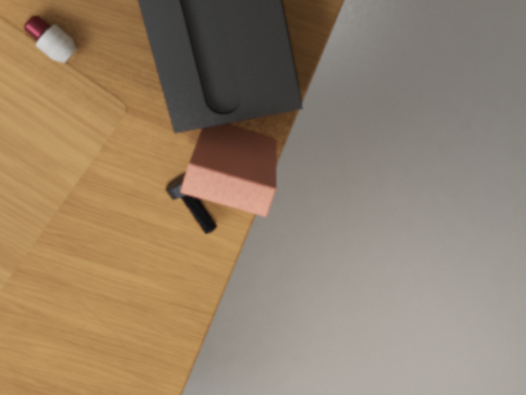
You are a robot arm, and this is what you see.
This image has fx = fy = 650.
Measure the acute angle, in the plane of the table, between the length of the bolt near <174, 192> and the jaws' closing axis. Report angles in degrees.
Roughly 60°.
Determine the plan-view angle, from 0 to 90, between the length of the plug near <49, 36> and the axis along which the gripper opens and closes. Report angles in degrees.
Roughly 43°.
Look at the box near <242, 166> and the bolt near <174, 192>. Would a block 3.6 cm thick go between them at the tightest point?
No.
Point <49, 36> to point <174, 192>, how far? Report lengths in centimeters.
Roughly 13.6 cm.
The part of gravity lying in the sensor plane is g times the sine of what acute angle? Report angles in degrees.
Roughly 25°.
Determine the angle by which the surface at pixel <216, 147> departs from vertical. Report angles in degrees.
Roughly 0°.
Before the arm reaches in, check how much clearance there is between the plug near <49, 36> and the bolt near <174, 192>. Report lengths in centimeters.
Roughly 11.2 cm.
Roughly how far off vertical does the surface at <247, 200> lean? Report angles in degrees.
Roughly 90°.
